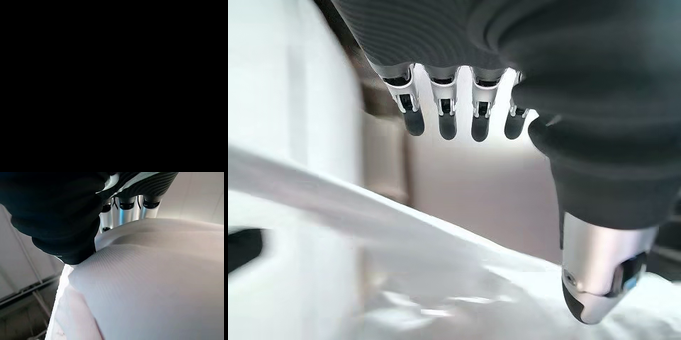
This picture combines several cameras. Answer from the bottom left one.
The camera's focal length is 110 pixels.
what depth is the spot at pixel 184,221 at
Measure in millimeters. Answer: 112 mm
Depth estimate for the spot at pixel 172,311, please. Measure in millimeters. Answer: 62 mm
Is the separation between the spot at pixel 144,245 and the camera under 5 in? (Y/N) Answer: Y
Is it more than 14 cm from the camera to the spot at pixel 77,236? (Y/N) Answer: N
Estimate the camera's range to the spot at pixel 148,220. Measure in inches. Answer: 4.7 in
